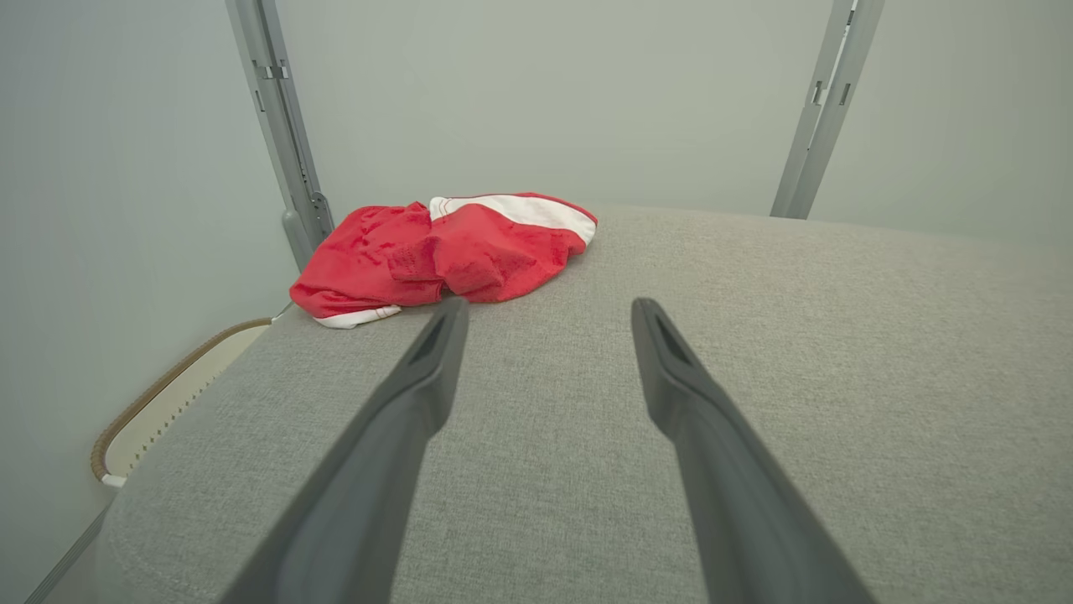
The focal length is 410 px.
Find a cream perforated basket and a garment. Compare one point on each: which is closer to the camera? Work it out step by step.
Cream perforated basket: pixel (143, 422), depth ~ 49.6 cm
Garment: pixel (482, 246), depth ~ 31.4 cm
Comparison: 31.4 < 49.6
Answer: garment
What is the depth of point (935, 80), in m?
0.64
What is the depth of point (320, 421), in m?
0.25
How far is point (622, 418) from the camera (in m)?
0.24
